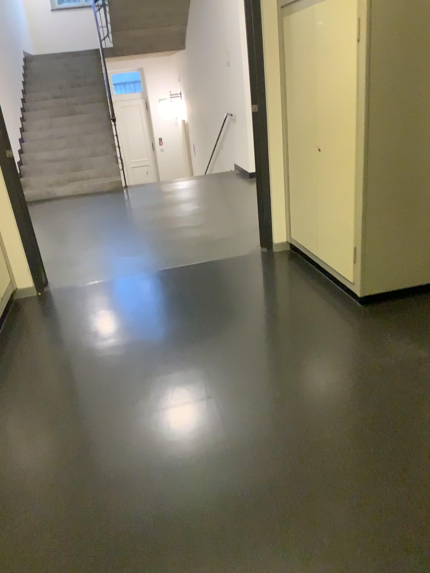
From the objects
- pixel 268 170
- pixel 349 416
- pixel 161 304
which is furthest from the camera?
pixel 268 170

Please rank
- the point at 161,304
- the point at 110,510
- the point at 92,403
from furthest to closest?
the point at 161,304, the point at 92,403, the point at 110,510

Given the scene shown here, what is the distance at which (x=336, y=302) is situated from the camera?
3211 millimetres

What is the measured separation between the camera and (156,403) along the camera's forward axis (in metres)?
2.38

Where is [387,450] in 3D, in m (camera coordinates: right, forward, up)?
(0.71, 1.93, -0.69)

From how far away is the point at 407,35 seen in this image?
97.3 inches

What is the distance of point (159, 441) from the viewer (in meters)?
2.13

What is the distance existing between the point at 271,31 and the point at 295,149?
0.91 meters

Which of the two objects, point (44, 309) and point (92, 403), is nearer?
point (92, 403)

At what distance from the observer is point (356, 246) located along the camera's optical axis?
2.86 m

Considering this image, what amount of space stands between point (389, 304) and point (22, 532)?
2.39 m

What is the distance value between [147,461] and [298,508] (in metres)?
0.66

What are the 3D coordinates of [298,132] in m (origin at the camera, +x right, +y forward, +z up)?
(0.62, 3.49, 1.09)

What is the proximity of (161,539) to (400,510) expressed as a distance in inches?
33.3

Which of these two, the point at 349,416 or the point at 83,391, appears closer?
the point at 349,416

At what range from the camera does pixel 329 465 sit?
1889 mm

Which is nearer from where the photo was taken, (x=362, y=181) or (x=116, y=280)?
(x=362, y=181)

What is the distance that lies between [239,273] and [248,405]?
1.70 m

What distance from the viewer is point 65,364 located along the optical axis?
9.27ft

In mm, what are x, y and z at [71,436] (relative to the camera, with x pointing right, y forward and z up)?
(-666, 2221, -731)

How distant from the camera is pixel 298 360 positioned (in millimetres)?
2596

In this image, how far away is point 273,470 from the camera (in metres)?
1.90

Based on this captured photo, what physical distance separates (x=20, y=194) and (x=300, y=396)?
269 centimetres
